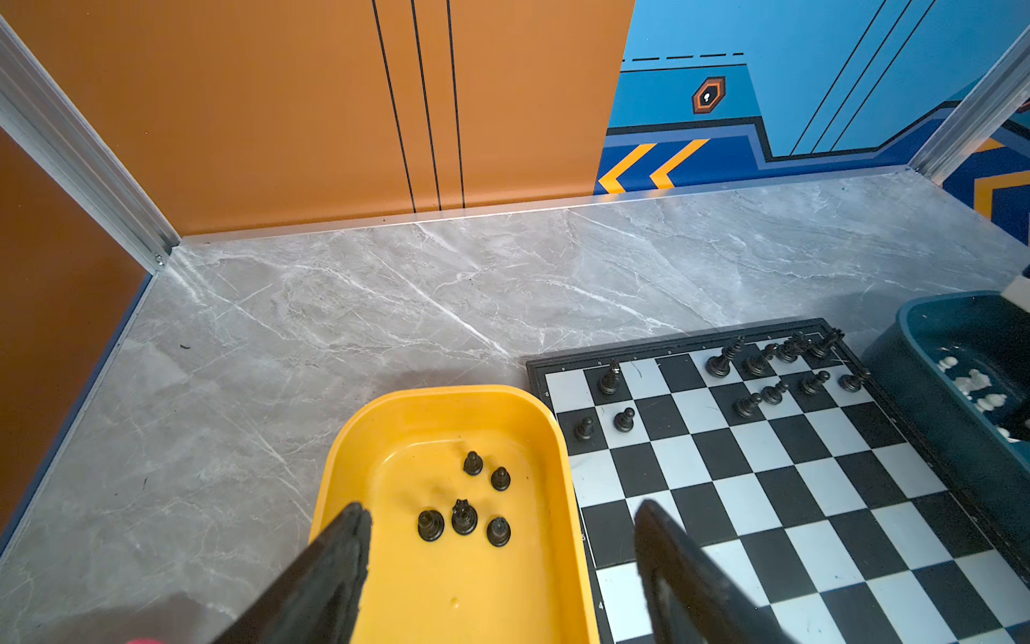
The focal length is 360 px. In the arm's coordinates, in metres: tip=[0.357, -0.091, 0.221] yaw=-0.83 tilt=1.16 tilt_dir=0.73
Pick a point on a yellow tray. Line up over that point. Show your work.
Yellow tray: at (456, 588)
Spot straight below the gripper: (491, 597)
Gap right in the picture ~ -0.026 m
Gap up in the picture ~ 0.005 m
Picture right, in the arm's axes = (cos(yaw), sin(yaw)) = (cos(-0.83), sin(-0.83)) = (0.675, -0.738)
Picture up, in the arm's axes = (-sin(yaw), cos(yaw)) = (0.738, 0.675)
Move = gap right * picture right + gap up * picture up = -0.026 * (0.675, -0.738) + 0.005 * (0.738, 0.675) = (-0.014, 0.023) m
New position = tip + move = (0.357, -0.091) + (-0.014, 0.023) = (0.343, -0.068) m
Length of the move = sqrt((-0.014)**2 + 0.023**2) = 0.027 m
Lined up to begin with (within 0.02 m)? 0.027 >= 0.02, so no
